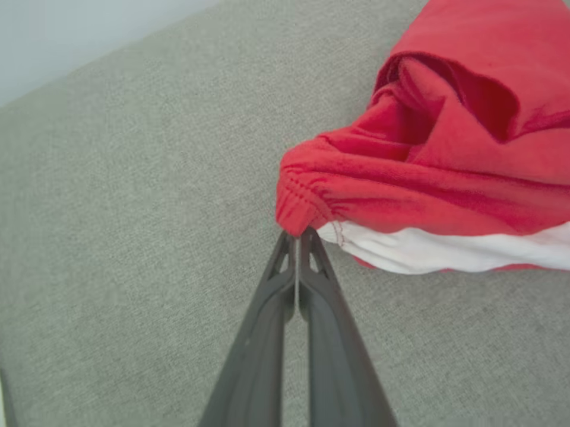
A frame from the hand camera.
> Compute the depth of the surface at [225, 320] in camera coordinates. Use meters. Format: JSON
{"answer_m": 0.156}
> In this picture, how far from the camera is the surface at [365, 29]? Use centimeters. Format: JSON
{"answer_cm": 21.5}
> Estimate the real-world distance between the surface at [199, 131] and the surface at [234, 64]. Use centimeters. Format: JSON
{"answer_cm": 6.6}
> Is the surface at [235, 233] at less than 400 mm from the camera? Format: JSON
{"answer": true}
